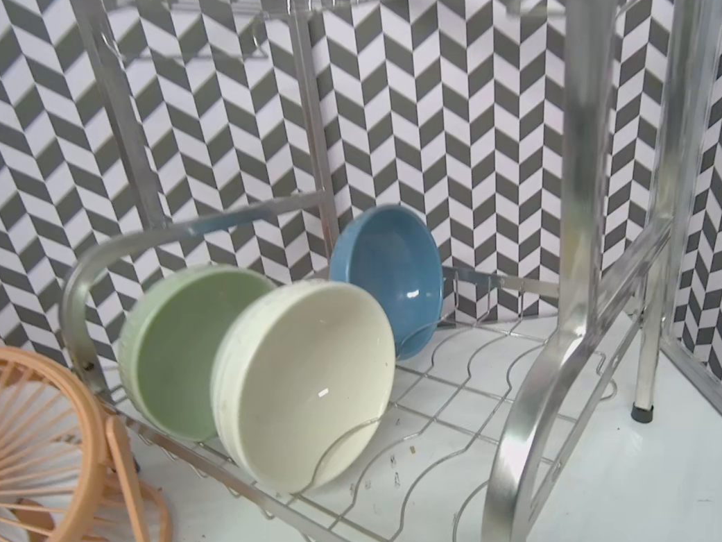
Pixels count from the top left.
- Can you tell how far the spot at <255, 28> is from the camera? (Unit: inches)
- That's 16.4 inches.
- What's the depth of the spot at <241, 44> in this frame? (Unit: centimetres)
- It's about 42.1 centimetres away.
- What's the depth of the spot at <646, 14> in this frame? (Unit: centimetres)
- Roughly 40.0 centimetres from the viewpoint.
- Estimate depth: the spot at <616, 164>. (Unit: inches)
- I'd estimate 17.5 inches.
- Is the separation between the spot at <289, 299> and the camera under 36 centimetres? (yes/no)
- yes
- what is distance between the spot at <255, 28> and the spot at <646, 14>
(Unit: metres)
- It's about 0.339 metres.
